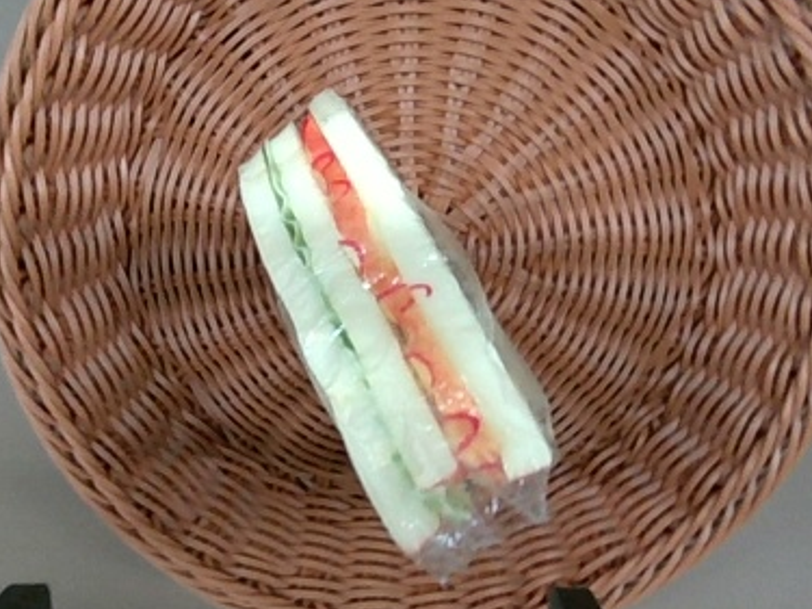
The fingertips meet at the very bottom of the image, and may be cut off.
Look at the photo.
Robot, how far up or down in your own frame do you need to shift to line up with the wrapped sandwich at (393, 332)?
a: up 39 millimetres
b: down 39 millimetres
a
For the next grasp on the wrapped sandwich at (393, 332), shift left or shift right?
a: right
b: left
a
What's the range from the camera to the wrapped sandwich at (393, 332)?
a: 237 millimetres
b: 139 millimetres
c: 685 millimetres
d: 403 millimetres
a
